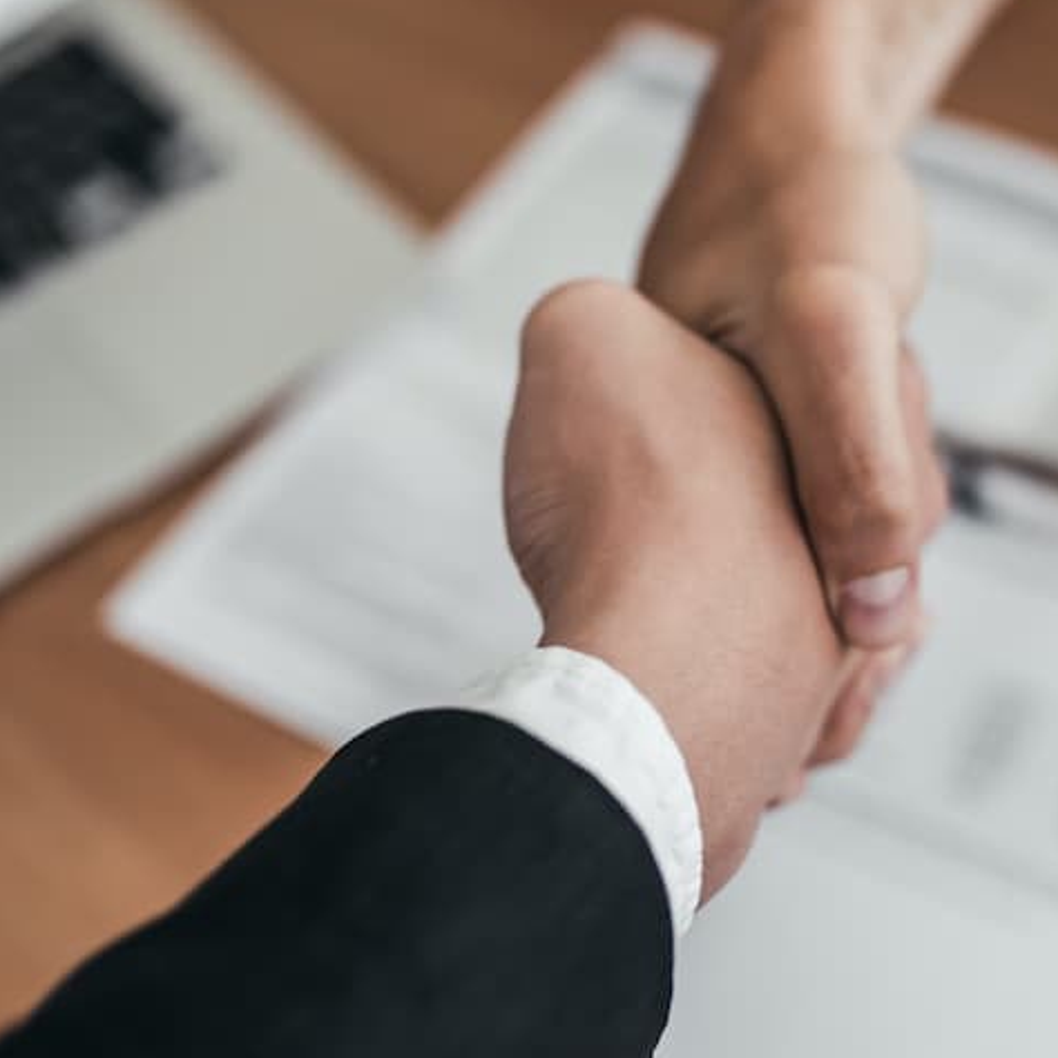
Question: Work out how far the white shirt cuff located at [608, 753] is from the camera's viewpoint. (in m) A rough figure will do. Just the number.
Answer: 0.42

